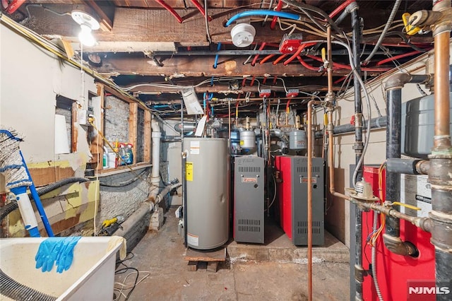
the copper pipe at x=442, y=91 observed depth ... 67.8cm.
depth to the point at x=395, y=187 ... 91.1cm.
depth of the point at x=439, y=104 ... 68.1cm.
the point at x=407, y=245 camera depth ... 87.6cm.
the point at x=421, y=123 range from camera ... 80.3cm.
